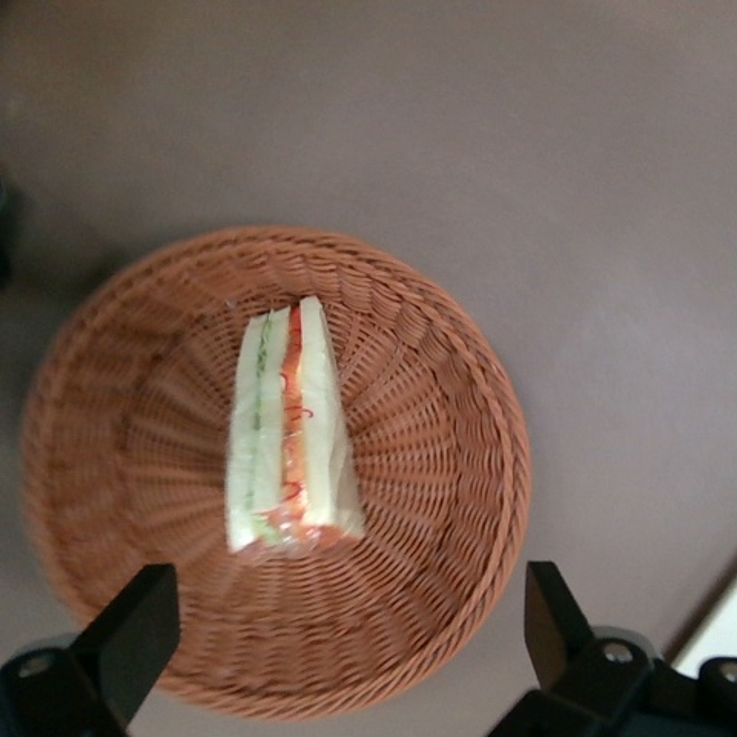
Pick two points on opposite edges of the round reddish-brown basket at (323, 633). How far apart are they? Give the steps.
Physical size ≈ 28.9 cm
Edges: (79, 311), (476, 626)
Size in pixels = √((476 − 79)² + (626 − 311)²) = 507 px
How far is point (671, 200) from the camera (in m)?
0.381
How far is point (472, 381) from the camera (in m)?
0.345
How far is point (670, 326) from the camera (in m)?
0.390
